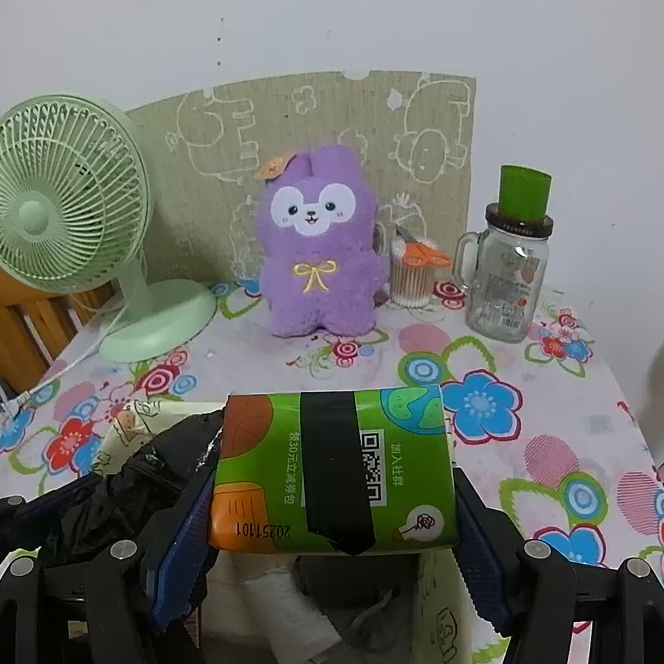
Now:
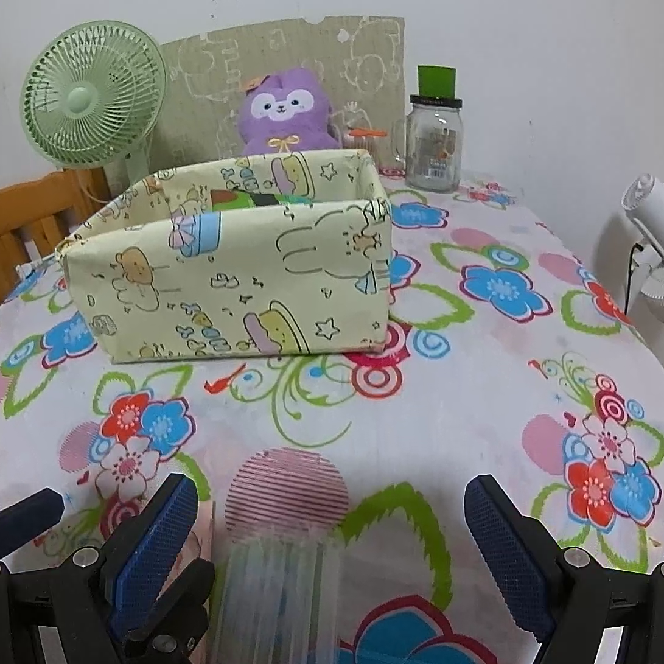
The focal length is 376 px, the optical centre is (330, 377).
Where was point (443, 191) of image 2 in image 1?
[514, 340]
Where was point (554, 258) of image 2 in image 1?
[633, 483]
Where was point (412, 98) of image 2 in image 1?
[489, 215]
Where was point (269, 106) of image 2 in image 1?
[295, 210]
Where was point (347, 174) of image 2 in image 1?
hidden
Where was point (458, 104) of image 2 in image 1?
[548, 231]
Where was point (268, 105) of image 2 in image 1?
[293, 208]
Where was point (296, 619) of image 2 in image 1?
out of view
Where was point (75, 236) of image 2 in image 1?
hidden
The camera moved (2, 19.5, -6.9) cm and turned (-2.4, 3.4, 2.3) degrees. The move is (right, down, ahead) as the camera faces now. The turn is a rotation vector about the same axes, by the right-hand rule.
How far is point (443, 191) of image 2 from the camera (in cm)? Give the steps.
In image 1: (514, 340)
Lens distortion: too large to triangulate
Depth ≈ 46.2 cm
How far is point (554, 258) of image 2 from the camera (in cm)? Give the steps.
In image 1: (633, 483)
Lens distortion: too large to triangulate
Depth ≈ 32.4 cm
